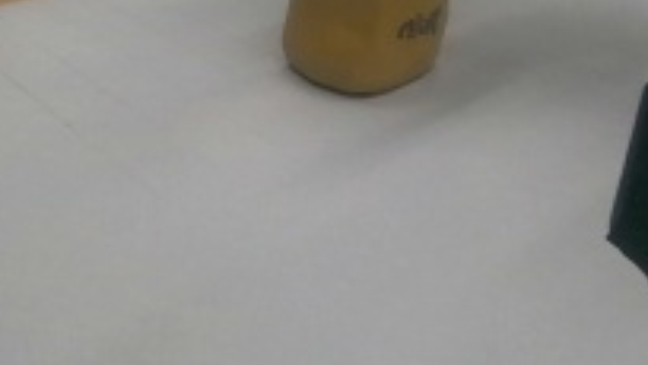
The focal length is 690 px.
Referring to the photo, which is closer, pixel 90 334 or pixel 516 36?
pixel 90 334

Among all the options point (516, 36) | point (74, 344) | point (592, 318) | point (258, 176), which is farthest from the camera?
point (516, 36)

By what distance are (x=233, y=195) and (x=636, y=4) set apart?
1.135 feet

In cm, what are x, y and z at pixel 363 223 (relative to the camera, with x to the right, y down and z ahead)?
(1.4, 1.5, 25.6)

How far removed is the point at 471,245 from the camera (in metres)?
0.252

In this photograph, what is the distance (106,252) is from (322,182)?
0.089 meters

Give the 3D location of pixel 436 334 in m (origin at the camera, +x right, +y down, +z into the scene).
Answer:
(0.033, 0.046, 0.215)

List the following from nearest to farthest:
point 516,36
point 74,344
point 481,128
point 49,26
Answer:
1. point 74,344
2. point 481,128
3. point 49,26
4. point 516,36

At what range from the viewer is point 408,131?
0.314 meters

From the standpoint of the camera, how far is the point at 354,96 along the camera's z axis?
338mm

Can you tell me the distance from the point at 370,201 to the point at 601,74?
184 millimetres

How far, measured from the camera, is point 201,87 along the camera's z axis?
33.3 centimetres

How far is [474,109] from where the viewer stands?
0.338m

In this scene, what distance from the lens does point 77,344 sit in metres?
0.196

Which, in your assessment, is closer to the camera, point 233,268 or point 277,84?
point 233,268

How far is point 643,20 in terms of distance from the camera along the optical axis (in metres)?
0.456

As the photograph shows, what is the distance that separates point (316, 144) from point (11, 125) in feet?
0.439

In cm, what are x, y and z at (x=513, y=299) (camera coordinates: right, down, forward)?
(6.0, 3.8, 23.2)

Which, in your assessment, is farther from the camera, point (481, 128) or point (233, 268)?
point (481, 128)

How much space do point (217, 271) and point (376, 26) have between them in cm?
14.5

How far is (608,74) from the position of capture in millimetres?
381

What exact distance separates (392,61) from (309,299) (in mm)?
146

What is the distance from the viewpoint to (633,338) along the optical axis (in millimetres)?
223
